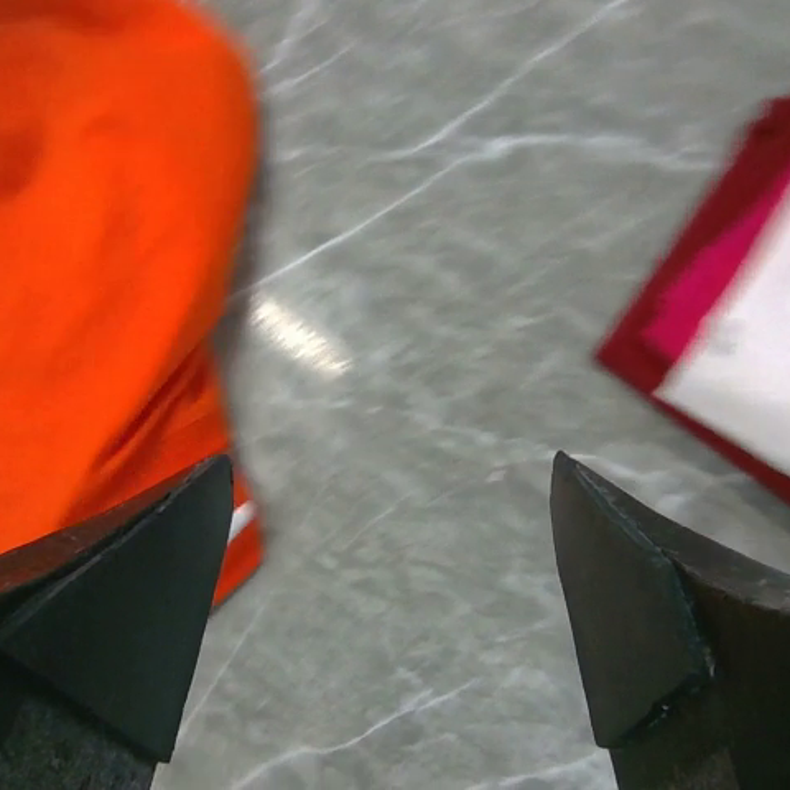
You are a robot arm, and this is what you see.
Prompt: Does the right half of the photo contain less or more of the magenta-red cloth located at column 772, row 147 than the left half?
Response: more

Prompt: Viewed in portrait after an anticlockwise quarter-turn, does the magenta-red cloth located at column 772, row 147 lie toward the bottom or top?
Response: top

